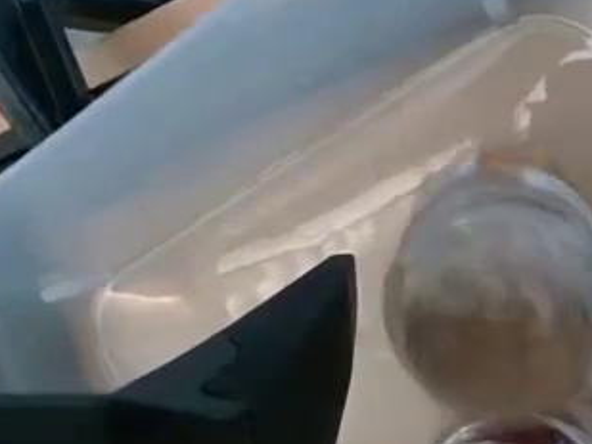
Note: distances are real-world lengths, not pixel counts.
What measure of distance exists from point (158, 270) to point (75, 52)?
0.221 feet

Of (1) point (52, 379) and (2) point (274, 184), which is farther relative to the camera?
(1) point (52, 379)

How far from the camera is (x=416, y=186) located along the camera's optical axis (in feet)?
0.52

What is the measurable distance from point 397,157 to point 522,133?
0.03 m

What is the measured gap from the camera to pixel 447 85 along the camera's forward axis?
150mm

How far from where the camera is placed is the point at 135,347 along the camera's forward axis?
8.17 inches

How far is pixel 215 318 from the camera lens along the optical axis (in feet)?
0.63

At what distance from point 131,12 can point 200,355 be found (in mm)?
152

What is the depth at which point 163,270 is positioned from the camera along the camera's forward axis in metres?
0.20

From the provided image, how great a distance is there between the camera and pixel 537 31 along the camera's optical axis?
138mm

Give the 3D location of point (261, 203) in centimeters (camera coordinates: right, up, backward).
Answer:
(-0.9, 0.5, -17.9)

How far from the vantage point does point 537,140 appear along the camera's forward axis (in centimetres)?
14.2

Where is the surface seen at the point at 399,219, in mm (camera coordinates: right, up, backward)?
(27, 1, -162)

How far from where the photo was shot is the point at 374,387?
0.17 meters

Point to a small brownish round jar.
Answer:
[497,305]

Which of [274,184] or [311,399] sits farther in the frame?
[274,184]

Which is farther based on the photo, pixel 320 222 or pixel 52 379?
pixel 52 379
